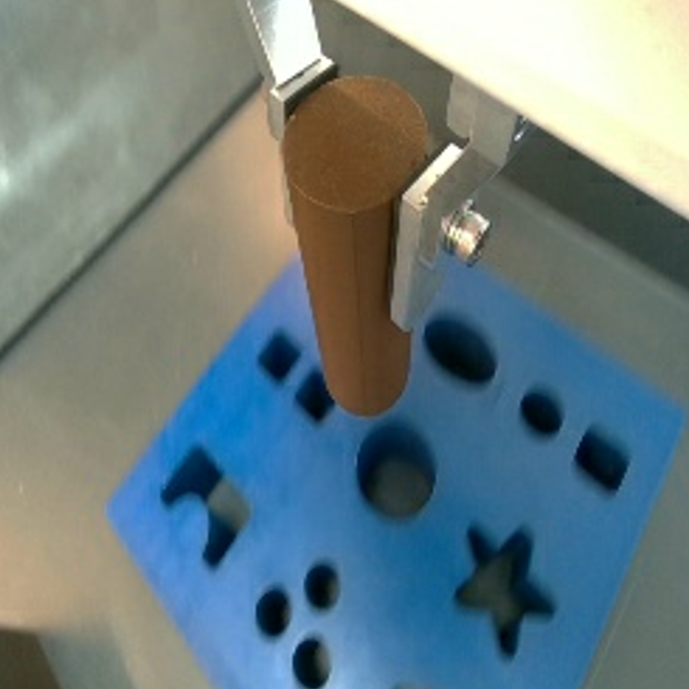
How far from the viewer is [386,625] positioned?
0.695 ft

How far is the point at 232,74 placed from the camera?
0.448 meters

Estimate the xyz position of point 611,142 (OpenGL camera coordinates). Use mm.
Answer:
(44, 25, -72)

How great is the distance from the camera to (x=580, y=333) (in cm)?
31.2

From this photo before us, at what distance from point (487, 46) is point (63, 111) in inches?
16.77

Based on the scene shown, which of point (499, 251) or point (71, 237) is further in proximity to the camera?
point (71, 237)

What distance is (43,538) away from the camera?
0.301 metres

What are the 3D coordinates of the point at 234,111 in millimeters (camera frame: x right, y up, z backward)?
(-114, 182, -449)

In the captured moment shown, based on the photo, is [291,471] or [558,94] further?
[291,471]

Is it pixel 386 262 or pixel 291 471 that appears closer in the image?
pixel 386 262

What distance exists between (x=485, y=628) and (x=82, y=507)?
0.889 feet

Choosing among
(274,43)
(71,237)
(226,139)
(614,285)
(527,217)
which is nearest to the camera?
(274,43)

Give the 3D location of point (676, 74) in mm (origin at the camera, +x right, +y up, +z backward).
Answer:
(49, 30, -65)

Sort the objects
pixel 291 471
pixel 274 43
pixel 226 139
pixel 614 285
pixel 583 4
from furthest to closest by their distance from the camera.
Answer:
pixel 226 139 > pixel 614 285 > pixel 291 471 > pixel 274 43 > pixel 583 4

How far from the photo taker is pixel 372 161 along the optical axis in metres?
0.116

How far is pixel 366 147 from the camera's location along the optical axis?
0.118 meters

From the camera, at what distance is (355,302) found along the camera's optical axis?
0.136 meters

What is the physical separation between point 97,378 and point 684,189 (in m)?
0.377

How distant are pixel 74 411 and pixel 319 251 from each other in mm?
300

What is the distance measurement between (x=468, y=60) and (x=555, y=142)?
0.275 metres

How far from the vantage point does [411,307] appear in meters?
0.131

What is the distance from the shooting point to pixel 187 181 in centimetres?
41.8

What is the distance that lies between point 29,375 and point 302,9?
1.152ft
